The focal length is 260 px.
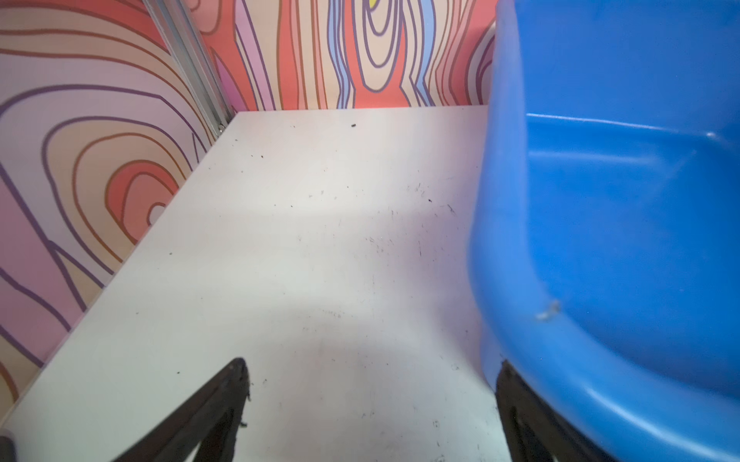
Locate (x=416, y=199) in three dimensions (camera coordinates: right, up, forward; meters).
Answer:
(0.046, 0.027, 0.269)

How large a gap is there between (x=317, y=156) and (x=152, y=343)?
9.19 inches

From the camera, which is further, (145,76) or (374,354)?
(145,76)

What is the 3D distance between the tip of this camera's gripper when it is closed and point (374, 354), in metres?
0.087

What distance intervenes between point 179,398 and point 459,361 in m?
0.184

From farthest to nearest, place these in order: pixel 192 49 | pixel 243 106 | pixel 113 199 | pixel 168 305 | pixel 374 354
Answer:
pixel 243 106
pixel 192 49
pixel 113 199
pixel 168 305
pixel 374 354

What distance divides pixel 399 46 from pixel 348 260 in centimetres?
31.8

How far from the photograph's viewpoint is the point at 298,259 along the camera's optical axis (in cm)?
22.9

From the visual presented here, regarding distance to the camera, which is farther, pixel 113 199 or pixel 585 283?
pixel 113 199

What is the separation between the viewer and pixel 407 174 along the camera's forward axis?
294mm

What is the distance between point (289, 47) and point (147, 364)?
39.6cm

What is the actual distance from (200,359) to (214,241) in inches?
4.09

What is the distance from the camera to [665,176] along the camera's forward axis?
265mm

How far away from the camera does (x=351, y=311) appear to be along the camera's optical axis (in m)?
0.196

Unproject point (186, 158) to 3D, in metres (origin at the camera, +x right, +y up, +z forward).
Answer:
(-0.279, 0.096, 0.388)

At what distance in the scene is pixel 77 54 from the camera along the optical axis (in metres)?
0.253

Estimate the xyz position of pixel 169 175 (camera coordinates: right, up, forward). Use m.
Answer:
(-0.280, 0.066, 0.358)

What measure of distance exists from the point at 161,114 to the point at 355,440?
42.4 cm

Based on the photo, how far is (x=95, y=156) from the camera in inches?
10.56

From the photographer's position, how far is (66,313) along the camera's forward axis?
24.1 cm

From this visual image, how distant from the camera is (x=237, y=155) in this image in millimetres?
337

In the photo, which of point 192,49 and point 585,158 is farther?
point 192,49

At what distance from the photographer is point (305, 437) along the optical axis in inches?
5.91

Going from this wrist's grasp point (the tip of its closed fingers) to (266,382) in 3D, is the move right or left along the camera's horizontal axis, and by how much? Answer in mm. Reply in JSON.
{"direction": "left", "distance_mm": 69}

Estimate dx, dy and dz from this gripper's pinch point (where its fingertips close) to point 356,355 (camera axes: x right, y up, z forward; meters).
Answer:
(-0.010, -0.032, 0.082)

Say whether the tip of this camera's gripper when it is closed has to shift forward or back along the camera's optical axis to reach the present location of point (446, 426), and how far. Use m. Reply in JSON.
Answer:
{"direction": "forward", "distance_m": 0.055}

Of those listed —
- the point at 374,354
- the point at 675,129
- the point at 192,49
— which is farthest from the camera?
the point at 192,49
